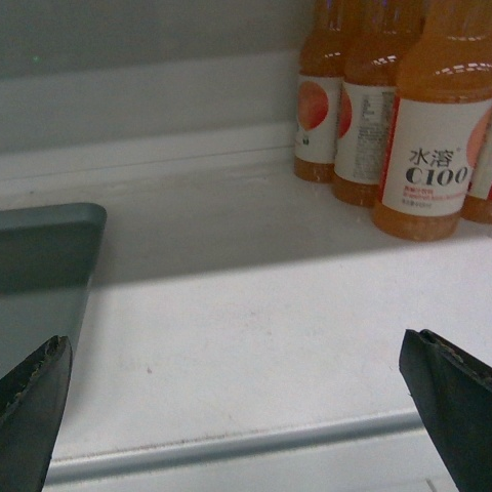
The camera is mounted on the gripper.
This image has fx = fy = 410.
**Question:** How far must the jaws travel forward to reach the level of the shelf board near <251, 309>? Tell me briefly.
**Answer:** Looks like 14.2 cm.

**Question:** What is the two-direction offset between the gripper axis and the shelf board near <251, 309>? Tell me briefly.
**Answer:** Move 2.5 cm to the right and 9.9 cm down.

